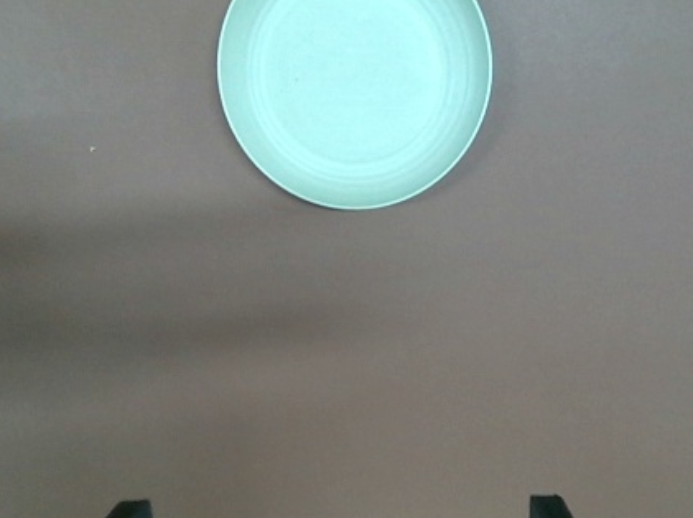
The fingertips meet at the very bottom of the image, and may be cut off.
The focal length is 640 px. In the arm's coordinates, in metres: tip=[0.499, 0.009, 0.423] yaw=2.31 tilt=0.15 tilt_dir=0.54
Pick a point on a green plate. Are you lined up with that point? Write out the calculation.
Green plate: pixel (356, 60)
Spot straight below the gripper: (381, 221)
Error right in the picture ≈ -0.020 m
Error up in the picture ≈ 0.139 m
Picture right, in the arm's axes = (cos(yaw), sin(yaw)) = (cos(2.31), sin(2.31)) = (-0.674, 0.739)
Picture up, in the arm's axes = (-sin(yaw), cos(yaw)) = (-0.739, -0.674)
Move = error right · picture right + error up · picture up = -0.020 · (-0.674, 0.739) + 0.139 · (-0.739, -0.674) = (-0.089, -0.108) m
Target = tip + move = (0.499, 0.009) + (-0.089, -0.108) = (0.410, -0.099) m
Distance to move = √((-0.089)² + (-0.108)²) = 0.140 m
Lined up (within 0.02 m)? 0.140 ≥ 0.02, so no
